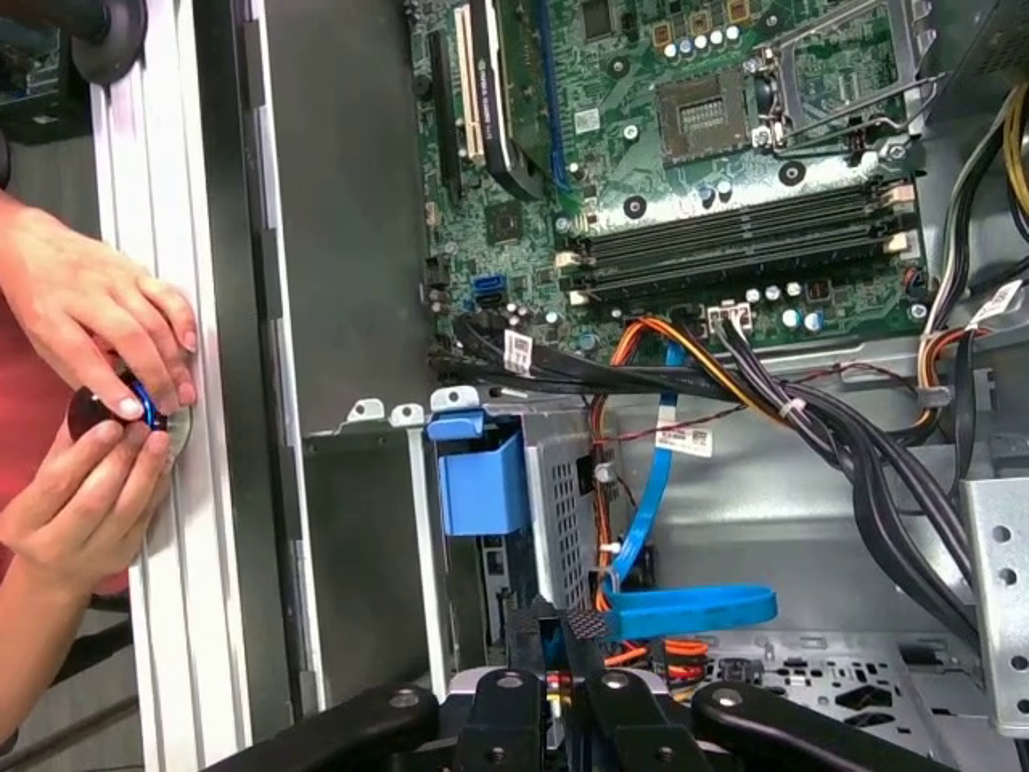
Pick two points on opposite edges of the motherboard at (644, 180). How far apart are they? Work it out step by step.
Physical span ≈ 24.7 cm
Endpoints: (425, 180), (912, 180)
Apparent span = 912 - 425 = 487 px
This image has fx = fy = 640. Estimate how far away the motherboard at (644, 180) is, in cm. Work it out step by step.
Distance = focal length · physical span / apparent span = 640 · 24.7 / 487 = 32.5 cm
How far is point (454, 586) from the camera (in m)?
0.213
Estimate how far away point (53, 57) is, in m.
1.579
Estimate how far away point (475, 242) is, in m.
0.360
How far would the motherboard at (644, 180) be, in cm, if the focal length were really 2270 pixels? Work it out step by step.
Distance = focal length · physical span / apparent span = 2270 · 24.7 / 487 = 115.1 cm
